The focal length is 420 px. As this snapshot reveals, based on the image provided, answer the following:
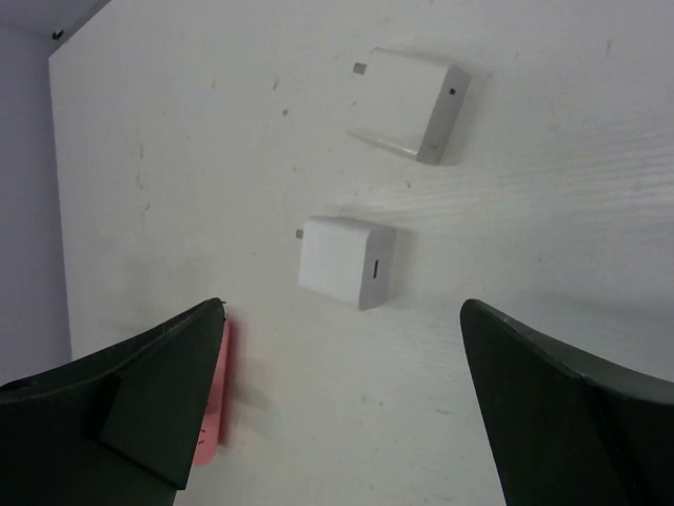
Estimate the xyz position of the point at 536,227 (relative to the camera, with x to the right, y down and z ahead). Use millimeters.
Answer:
(103, -18, 223)

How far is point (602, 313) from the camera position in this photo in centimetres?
20.6

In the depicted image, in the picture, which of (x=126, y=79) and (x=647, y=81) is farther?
(x=126, y=79)

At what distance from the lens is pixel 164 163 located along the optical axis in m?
0.47

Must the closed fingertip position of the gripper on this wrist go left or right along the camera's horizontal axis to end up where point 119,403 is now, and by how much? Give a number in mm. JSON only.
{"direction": "left", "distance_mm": 44}

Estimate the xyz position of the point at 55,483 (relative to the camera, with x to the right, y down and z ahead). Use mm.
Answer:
(-47, 36, 67)

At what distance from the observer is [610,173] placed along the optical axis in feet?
0.66

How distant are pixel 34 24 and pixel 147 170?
1.327 ft

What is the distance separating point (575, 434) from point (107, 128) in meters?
0.64

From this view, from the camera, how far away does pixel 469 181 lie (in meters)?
0.24

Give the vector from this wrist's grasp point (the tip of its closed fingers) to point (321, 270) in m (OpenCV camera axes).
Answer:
(-0.015, -0.011, 0.134)

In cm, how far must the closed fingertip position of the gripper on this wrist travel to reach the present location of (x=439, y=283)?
12.8

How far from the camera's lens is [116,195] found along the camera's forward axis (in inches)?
21.78

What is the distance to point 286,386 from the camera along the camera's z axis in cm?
36.1

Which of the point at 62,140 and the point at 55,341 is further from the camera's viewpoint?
the point at 55,341

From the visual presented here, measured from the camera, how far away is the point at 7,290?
669 millimetres

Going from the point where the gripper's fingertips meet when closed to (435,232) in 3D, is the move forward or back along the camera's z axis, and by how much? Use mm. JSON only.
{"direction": "forward", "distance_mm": 112}

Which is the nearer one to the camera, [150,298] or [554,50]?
[554,50]

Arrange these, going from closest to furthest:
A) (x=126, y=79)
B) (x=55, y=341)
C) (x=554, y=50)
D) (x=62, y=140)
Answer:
(x=554, y=50)
(x=126, y=79)
(x=62, y=140)
(x=55, y=341)

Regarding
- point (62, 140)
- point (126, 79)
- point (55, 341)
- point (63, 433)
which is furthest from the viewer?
point (55, 341)

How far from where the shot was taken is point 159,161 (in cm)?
47.2

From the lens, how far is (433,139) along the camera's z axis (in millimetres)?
240

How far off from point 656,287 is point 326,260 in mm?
181

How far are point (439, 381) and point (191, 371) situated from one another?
187mm

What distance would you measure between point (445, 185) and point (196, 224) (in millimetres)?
282

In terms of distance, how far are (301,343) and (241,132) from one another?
196 mm

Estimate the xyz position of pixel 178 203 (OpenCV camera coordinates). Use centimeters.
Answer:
(-18.3, -6.1, 45.3)
